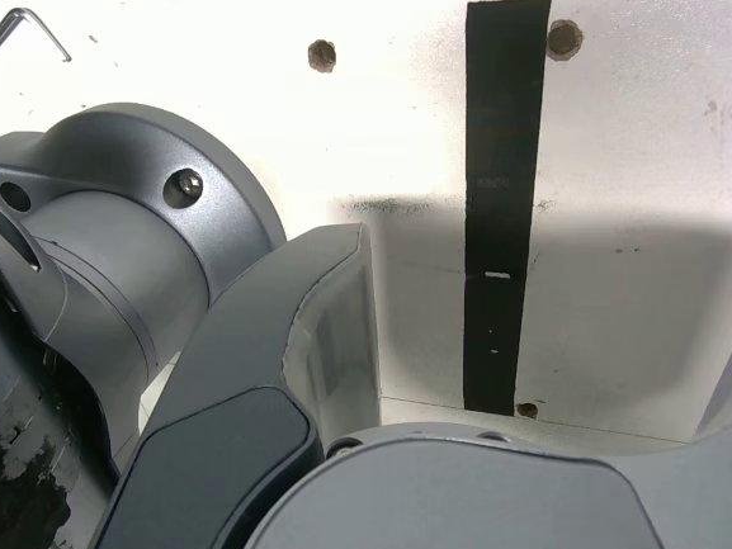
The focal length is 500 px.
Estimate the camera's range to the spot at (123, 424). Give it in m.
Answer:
Roughly 0.138 meters.
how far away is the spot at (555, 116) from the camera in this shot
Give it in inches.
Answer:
Maybe 5.2 inches.
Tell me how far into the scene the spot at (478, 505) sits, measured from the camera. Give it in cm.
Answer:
Roughly 5.3 centimeters from the viewpoint.
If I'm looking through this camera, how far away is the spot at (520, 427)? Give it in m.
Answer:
0.203 meters, roughly.
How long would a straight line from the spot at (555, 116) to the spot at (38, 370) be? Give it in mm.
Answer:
About 143 millimeters, straight-line.
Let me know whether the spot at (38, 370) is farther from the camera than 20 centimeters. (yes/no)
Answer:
No
